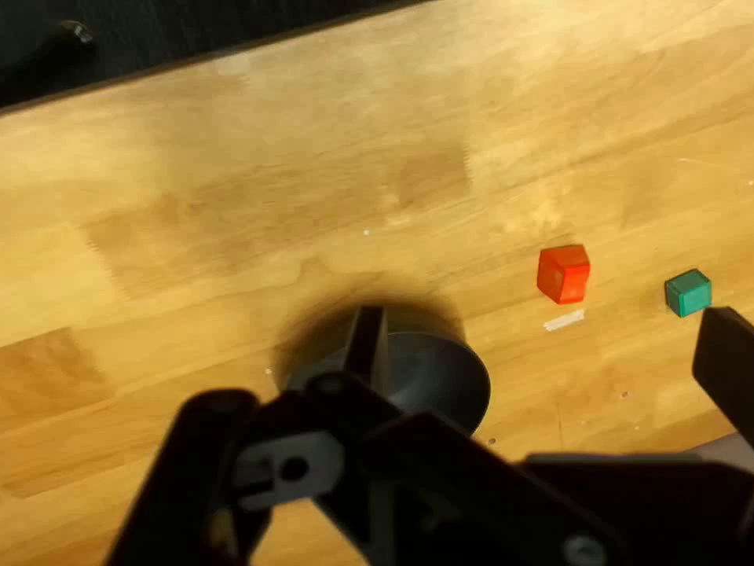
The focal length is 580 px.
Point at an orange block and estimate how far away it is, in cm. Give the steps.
Location: (561, 273)
Edges: (563, 247), (563, 303)
Apparent size = 303 − 247 = 56 px
Physical size ≈ 4.8 cm
Depth = focal length × physical size ÷ apparent size = 580 × 4.8 ÷ 56 = 49.7 cm
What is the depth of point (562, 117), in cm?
43.1
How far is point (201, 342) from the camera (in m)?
0.459
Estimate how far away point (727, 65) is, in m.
0.442
